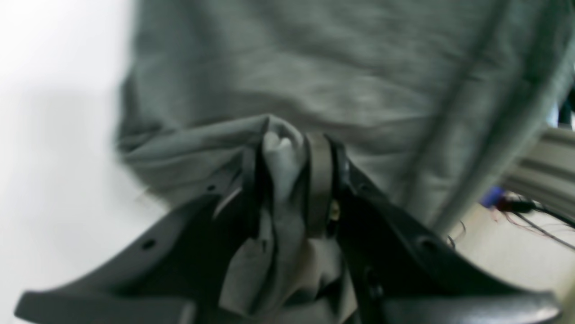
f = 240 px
What's the distance to the t-shirt near (341, 76) from the camera position (inches)? Just the number.
Answer: 5.8
Out of the white table near (54, 135) and the spot at pixel (106, 308), which is closer in?
Answer: spot at pixel (106, 308)
distance the white table near (54, 135) and the t-shirt near (341, 76)
(Unit: inches) Just the number.
Answer: 6.9
What's the range from the camera to the spot at pixel (42, 102) (inches)? Just the number.
Answer: 5.5
Tell me the distance from the camera to the spot at pixel (17, 71). (Unit: inches) Just the number.
Answer: 5.3
What's the camera's distance to the spot at pixel (121, 157) (inches)? Just the number.
Answer: 5.8
Let me know the depth of the spot at pixel (52, 38). (Unit: inches) Just the number.
Answer: 5.2
Determine the distance from the spot at pixel (52, 38) to the spot at pixel (563, 47). (Unit: inches) Just the number.
Answer: 11.6
